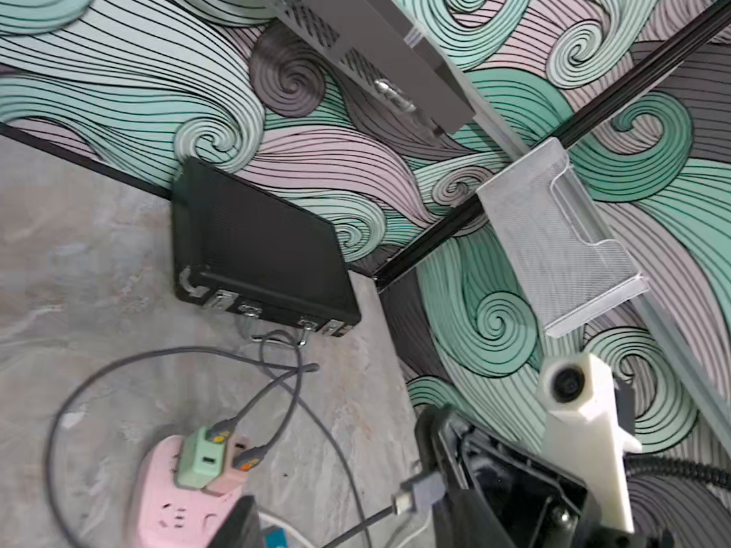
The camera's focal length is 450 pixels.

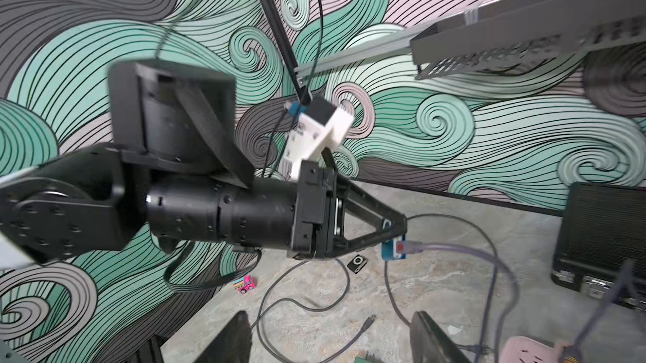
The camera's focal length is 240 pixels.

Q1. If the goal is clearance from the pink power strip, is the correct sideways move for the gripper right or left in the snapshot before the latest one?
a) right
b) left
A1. a

